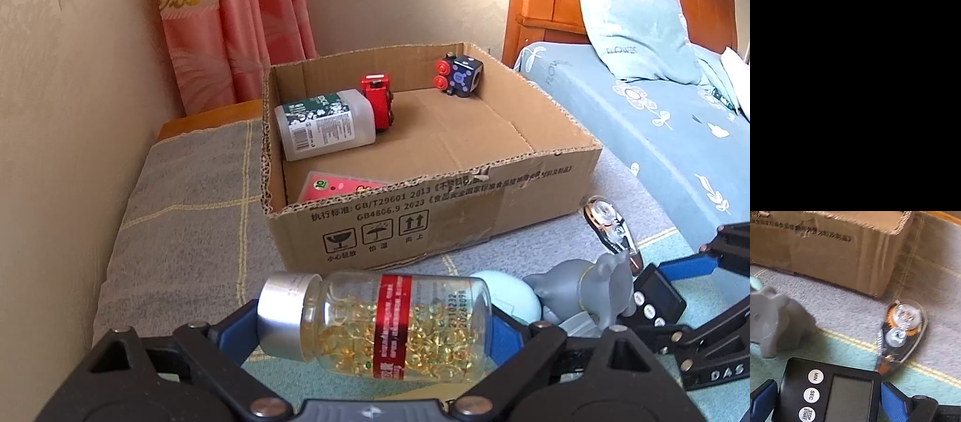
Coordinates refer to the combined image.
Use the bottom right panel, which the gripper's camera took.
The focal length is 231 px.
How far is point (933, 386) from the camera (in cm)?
17.2
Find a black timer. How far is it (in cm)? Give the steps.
Location: (828, 400)
Opposite edges: (778, 391), (878, 409)
Size in pixels = √((878 − 778)² + (409 − 391)²) = 102 px
Physical size ≈ 6.0 cm
Distance = focal length × physical size ÷ size in pixels = 231 × 6.0 ÷ 102 = 13.6 cm
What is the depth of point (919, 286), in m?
0.238
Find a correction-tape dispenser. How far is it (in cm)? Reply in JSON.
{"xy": [902, 330], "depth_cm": 19.2}
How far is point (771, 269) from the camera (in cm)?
24.6
